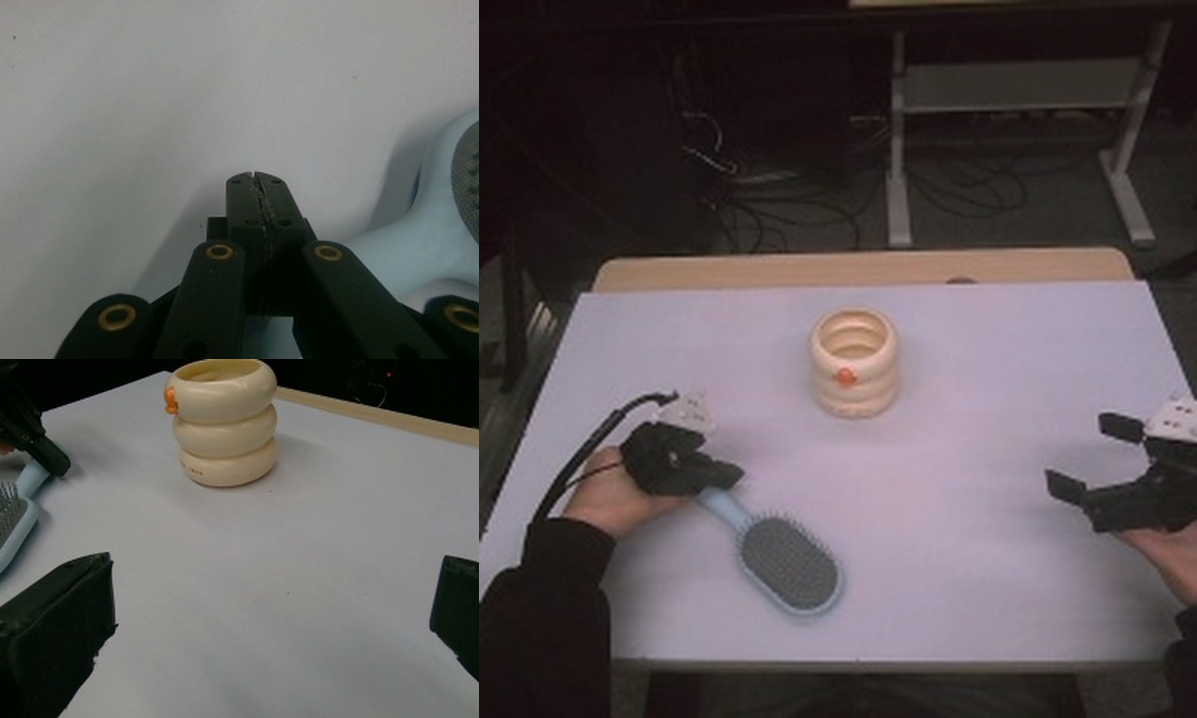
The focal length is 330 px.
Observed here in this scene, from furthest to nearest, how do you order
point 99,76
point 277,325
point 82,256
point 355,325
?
point 99,76 → point 82,256 → point 277,325 → point 355,325

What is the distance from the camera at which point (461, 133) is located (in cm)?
13.2

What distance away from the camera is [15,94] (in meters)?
0.13

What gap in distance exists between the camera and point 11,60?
13.3 centimetres

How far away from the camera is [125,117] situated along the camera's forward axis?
0.13m

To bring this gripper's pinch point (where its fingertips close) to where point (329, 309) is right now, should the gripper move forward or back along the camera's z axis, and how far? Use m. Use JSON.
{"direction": "back", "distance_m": 0.061}

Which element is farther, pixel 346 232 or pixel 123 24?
pixel 123 24

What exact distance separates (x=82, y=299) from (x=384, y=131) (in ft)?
0.43

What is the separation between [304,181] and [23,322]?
0.11 meters

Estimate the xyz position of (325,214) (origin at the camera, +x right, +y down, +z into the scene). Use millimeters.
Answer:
(32, 13, 123)

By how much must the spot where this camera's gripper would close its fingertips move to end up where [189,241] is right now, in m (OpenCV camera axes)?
(-0.022, 0.014, 0.001)

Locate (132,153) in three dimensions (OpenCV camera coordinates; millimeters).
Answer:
(-41, -10, 124)

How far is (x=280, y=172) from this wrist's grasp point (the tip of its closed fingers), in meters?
0.02

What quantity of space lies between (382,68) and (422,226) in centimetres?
7.3

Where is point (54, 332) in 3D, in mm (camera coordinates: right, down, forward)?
(-59, 49, 101)

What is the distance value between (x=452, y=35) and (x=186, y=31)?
0.415ft

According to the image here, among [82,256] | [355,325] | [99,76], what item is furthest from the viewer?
[99,76]

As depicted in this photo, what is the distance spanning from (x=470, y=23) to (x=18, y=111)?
0.21m

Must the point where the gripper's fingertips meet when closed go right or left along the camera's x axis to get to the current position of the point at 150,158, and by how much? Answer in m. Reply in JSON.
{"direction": "left", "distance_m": 0.039}

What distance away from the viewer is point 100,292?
0.11 metres

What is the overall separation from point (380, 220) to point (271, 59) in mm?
82

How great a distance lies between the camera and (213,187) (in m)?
0.12

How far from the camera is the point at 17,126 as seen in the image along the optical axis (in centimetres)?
12.3

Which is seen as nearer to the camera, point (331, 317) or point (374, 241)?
point (331, 317)

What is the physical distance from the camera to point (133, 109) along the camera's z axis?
0.13 meters

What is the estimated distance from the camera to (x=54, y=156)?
0.12 meters
